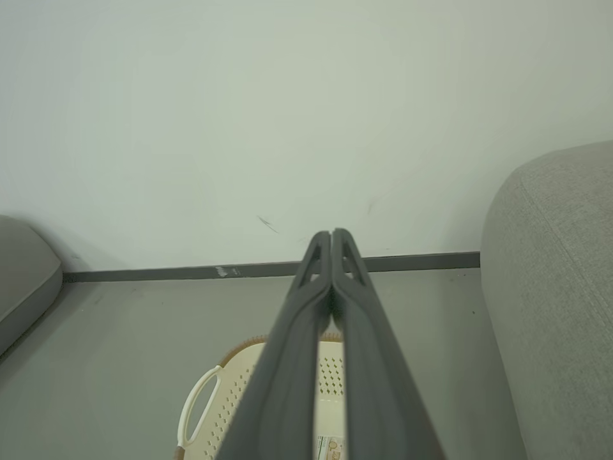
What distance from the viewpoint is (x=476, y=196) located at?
57.5cm

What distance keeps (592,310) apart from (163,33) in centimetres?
67.2

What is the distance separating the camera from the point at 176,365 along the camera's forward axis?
0.69 meters

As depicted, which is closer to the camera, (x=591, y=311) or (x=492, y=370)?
(x=591, y=311)

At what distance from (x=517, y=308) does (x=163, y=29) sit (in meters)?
0.65

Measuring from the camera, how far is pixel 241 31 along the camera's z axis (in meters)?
0.51

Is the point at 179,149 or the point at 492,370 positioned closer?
the point at 492,370

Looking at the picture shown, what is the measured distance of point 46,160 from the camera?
0.80m

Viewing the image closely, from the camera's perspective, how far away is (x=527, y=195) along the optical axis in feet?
1.17

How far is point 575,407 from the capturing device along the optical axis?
0.684 ft

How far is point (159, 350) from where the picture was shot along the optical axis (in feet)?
2.44

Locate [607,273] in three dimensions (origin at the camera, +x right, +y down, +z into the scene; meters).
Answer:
(0.235, 0.033, 0.229)

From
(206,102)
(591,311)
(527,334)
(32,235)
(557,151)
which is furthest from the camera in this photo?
(32,235)

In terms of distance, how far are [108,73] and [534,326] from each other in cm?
77.4

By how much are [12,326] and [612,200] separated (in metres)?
1.19

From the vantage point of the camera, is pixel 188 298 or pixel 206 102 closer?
pixel 206 102

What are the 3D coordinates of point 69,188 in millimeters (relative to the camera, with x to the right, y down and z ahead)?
(-624, -110, 840)

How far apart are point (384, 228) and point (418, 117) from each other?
23.6 centimetres

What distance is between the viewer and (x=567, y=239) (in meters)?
0.28

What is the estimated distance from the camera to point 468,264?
67.2 centimetres

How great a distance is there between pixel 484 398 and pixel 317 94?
1.846 ft

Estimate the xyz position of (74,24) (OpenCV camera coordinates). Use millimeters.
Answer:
(-407, -360, 567)

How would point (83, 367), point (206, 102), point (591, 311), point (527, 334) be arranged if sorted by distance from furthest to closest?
point (83, 367)
point (206, 102)
point (527, 334)
point (591, 311)
